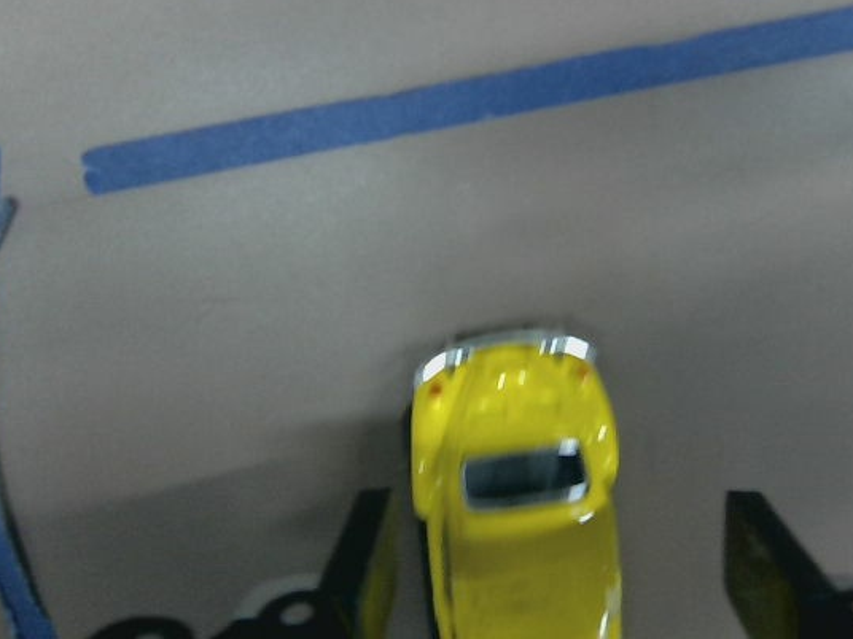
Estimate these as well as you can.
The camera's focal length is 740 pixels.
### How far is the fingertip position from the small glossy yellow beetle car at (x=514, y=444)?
~19 mm

